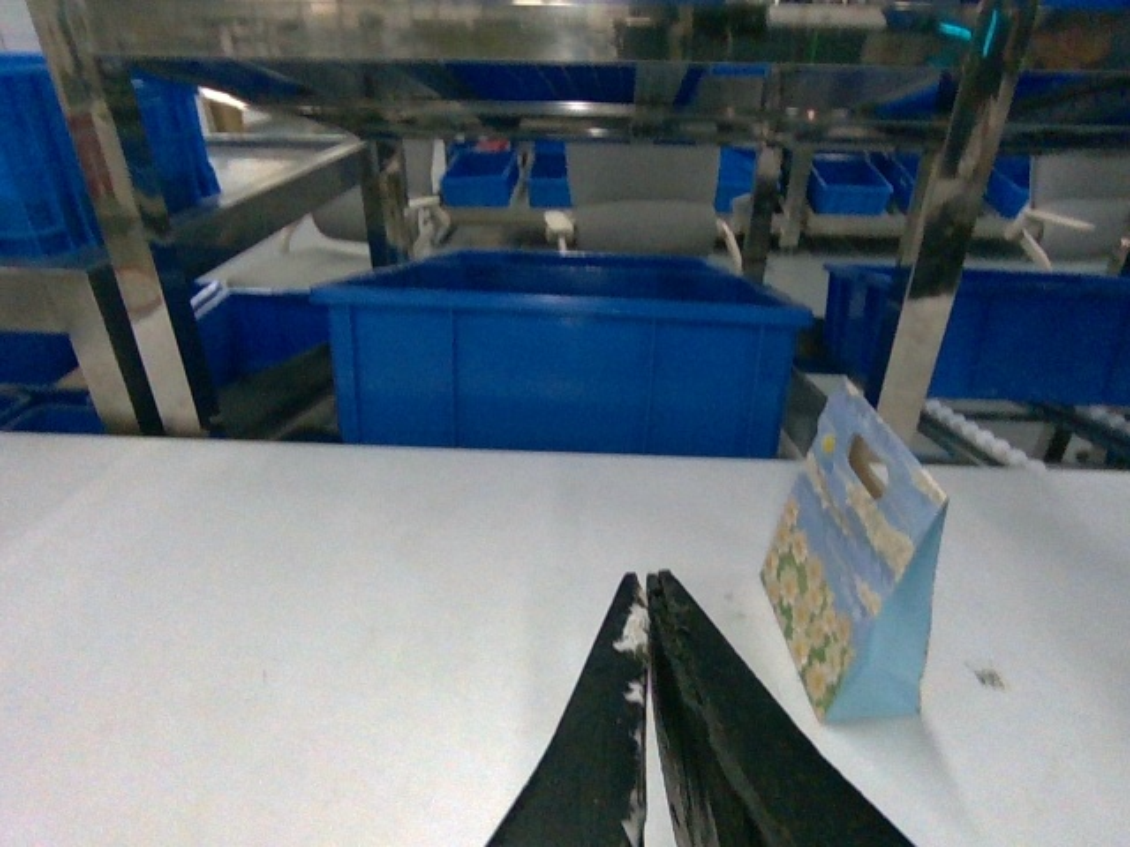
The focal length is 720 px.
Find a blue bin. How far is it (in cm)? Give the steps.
Position in the image: (445, 344)
Edge pixels: (332, 344), (791, 361)
Size in pixels = √((791 − 332)² + (361 − 344)²) = 459 px
Real size ≈ 43.6 cm
Depth = focal length × real size / size in pixels = 720 × 43.6 / 459 = 68.4 cm
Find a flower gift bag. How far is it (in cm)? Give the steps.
Position in the image: (853, 554)
Edge pixels: (829, 721), (871, 408)
Size in pixels = √((871 − 829)² + (721 − 408)²) = 316 px
Real size ≈ 17.3 cm
Depth = focal length × real size / size in pixels = 720 × 17.3 / 316 = 39.4 cm
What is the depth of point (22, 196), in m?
0.622
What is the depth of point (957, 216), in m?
0.519
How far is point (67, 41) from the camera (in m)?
0.498
